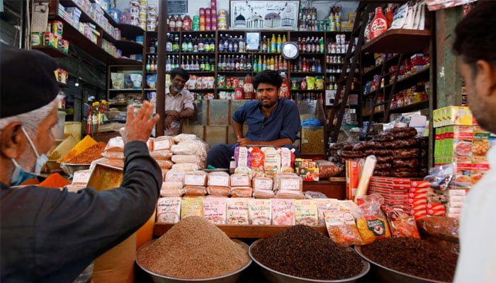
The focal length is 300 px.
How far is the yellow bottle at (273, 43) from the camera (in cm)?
580.9
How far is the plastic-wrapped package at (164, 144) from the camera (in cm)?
214.1
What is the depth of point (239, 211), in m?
1.597
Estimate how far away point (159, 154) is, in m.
2.082
